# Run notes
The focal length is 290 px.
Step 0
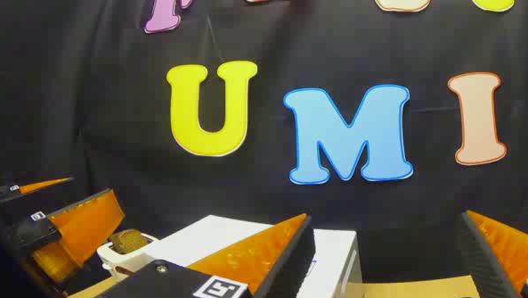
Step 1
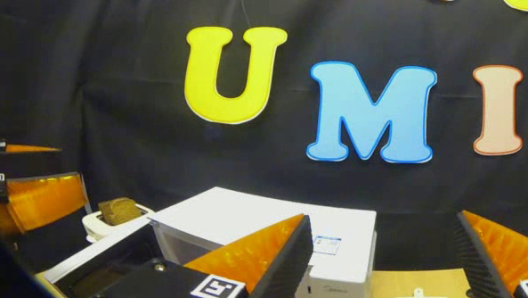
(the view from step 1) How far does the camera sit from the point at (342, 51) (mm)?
664
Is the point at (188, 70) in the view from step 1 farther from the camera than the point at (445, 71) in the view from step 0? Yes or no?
yes
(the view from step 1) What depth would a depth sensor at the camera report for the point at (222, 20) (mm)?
758
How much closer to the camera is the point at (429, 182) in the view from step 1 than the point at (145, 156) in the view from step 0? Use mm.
290
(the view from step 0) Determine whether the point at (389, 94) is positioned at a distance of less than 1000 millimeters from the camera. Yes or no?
yes
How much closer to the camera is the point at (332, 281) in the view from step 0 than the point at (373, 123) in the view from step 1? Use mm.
241
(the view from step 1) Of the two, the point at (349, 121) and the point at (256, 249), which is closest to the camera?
point at (256, 249)
